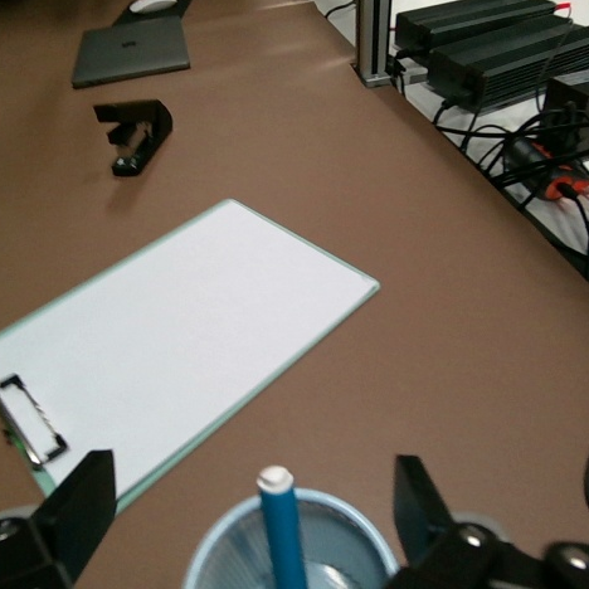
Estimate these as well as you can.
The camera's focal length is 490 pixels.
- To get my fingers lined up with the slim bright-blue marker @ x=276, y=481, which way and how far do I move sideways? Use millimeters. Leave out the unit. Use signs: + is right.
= 5
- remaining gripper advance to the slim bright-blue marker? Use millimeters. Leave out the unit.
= 37
